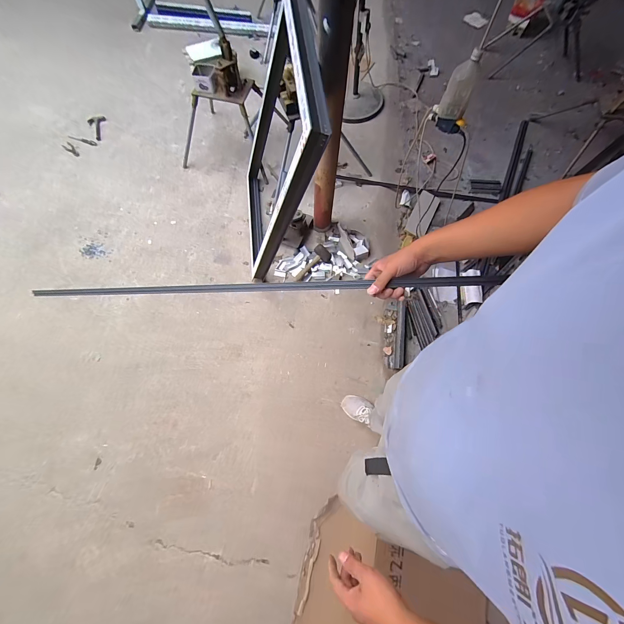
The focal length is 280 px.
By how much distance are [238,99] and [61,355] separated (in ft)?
5.500

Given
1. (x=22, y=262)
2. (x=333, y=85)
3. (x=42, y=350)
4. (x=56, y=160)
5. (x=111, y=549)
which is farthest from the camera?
(x=56, y=160)

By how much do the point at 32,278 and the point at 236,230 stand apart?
1200mm

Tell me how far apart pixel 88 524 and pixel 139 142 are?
227.6 centimetres

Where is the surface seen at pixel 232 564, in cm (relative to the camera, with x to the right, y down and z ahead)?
(-34.1, 107.8, 119.6)

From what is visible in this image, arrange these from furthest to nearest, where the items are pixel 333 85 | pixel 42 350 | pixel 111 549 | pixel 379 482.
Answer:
1. pixel 42 350
2. pixel 111 549
3. pixel 333 85
4. pixel 379 482

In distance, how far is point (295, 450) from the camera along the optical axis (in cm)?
133.5

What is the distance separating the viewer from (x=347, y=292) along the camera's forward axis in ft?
5.260

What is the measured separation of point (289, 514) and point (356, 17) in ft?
8.640

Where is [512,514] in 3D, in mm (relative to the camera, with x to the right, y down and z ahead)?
(135, 136, 187)

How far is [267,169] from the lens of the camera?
190.3 cm

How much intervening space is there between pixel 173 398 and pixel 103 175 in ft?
5.270

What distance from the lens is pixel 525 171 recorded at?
210.6cm

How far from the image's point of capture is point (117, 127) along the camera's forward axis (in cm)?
200.6

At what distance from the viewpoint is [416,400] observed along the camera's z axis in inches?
14.02

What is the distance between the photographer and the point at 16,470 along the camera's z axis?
1.315 meters

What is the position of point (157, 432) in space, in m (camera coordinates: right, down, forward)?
(-0.760, 0.589, 1.373)

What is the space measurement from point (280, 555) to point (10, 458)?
136.1cm

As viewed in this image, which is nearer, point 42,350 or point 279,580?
point 279,580

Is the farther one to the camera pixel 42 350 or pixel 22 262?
pixel 22 262

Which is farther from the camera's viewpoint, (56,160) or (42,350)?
(56,160)

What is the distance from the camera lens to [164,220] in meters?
1.760

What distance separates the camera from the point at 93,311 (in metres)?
1.555
